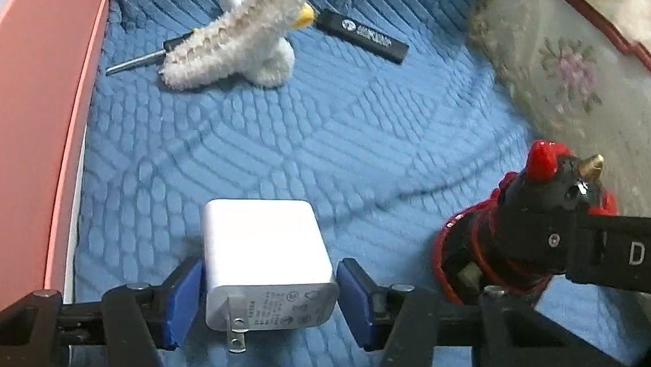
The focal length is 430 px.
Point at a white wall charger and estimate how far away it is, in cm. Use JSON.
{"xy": [266, 260], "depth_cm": 14.5}
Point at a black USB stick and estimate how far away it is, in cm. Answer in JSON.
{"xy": [362, 37], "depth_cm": 34.6}
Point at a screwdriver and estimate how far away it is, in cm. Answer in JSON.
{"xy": [136, 61], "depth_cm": 27.9}
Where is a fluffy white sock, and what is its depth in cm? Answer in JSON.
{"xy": [237, 39], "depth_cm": 25.8}
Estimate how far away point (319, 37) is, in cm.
34.9
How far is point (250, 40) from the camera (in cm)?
25.2
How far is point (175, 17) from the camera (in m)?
0.321
